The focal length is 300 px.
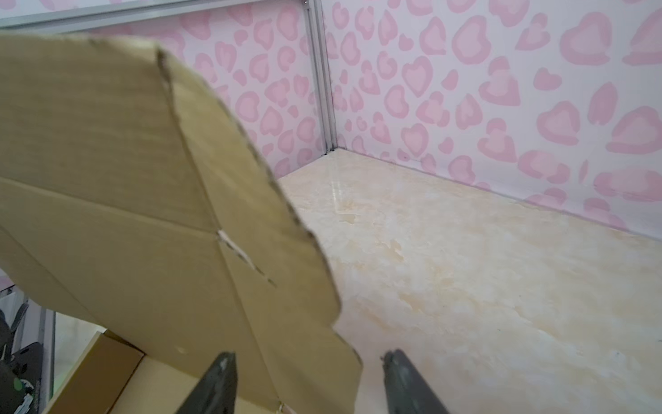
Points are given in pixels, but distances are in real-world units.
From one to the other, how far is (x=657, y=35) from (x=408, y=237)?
383 millimetres

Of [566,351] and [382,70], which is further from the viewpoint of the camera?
[382,70]

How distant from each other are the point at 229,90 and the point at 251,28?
0.15m

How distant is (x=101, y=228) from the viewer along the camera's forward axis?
0.363 feet

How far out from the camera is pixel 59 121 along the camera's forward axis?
69 mm

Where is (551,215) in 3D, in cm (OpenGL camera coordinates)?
(35.1, -1.2, -51.5)

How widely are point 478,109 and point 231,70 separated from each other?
542 millimetres

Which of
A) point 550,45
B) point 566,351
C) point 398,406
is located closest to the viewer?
point 398,406

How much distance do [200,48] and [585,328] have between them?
2.552 feet

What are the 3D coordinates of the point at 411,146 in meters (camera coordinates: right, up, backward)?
(0.188, 0.134, -0.729)

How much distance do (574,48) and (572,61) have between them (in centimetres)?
1.6

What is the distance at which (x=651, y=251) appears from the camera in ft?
1.42

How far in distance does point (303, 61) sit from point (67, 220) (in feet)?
2.59

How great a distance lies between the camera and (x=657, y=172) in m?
0.44

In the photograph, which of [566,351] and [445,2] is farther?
[445,2]

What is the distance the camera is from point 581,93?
0.47 meters

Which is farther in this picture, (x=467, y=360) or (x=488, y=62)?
(x=488, y=62)

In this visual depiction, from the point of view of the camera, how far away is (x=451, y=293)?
413mm

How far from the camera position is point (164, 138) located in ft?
0.21

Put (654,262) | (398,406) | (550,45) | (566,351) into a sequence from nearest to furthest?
(398,406)
(566,351)
(654,262)
(550,45)

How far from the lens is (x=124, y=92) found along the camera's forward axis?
57mm

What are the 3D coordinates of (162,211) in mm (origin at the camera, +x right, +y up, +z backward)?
(-52, -1, -89)

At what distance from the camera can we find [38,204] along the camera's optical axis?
0.11 meters
